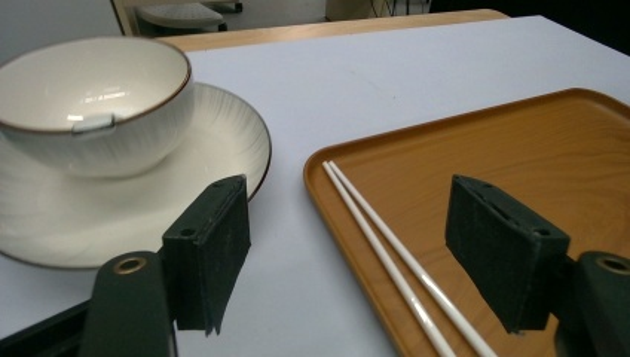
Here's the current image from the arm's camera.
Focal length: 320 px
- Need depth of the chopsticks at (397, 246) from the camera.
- Around 21.0cm.
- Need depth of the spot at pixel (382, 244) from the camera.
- Around 21.3cm.
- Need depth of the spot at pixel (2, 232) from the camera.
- Around 17.6cm.
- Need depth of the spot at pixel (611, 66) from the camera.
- Around 45.2cm.
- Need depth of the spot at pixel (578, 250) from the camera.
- Around 22.2cm.
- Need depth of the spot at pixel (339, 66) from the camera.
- Around 38.6cm.
